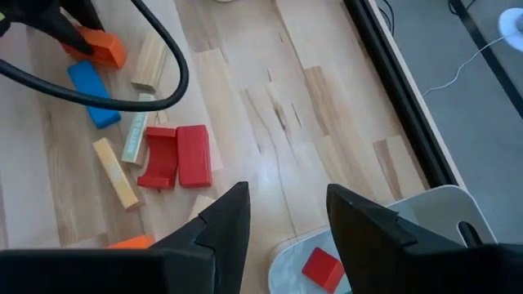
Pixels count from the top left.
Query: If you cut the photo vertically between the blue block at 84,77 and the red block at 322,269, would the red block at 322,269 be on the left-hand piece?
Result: no
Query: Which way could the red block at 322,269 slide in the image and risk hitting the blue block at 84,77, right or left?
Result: left
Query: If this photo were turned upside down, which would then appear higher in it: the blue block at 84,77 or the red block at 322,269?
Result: the red block
